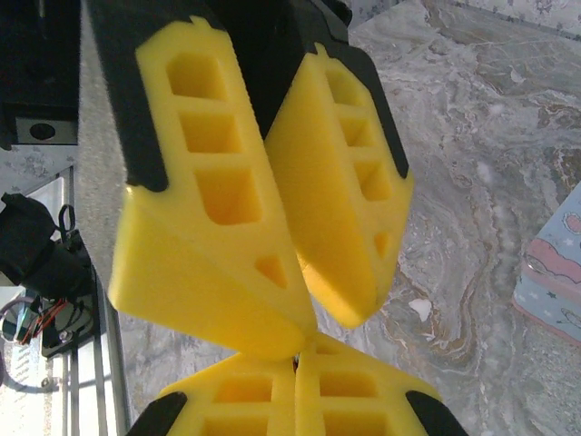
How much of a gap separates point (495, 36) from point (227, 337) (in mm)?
640

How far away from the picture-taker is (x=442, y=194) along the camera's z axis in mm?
390

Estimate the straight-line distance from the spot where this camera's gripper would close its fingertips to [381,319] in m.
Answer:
0.256

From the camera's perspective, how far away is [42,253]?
41.4cm

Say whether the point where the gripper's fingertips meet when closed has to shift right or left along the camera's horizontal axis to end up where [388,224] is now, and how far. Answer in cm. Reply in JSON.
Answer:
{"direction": "right", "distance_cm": 1.9}

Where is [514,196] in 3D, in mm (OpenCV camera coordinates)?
(228, -21, 362)

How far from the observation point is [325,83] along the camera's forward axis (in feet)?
0.263

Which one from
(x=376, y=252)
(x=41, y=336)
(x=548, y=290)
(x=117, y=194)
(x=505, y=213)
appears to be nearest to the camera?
(x=117, y=194)

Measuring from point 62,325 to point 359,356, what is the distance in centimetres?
47.0

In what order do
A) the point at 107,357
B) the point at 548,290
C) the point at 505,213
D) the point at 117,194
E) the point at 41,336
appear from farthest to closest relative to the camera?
the point at 41,336 > the point at 107,357 > the point at 505,213 > the point at 548,290 > the point at 117,194

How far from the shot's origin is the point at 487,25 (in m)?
0.556

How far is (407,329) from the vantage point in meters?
0.316

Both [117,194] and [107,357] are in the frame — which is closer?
[117,194]

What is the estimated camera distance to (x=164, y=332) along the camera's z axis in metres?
0.390

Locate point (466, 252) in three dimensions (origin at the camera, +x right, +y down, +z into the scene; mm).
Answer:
(169, 34, 343)

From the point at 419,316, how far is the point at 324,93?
0.947 feet

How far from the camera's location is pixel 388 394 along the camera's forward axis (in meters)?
0.062

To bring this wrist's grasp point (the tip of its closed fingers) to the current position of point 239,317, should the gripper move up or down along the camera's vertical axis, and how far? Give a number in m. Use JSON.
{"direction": "up", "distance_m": 0.019}

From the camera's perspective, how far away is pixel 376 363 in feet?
0.241

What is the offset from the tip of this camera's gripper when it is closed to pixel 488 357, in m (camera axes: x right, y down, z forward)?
(0.158, 0.077, 0.190)

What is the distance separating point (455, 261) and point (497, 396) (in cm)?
12.0

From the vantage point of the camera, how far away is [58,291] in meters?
0.439

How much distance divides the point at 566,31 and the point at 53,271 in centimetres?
74.6

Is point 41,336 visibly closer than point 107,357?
No

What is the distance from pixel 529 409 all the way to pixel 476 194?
8.08 inches

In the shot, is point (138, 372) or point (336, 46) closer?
point (336, 46)

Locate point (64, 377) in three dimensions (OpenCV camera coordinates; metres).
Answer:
(-0.257, 0.180, 0.394)
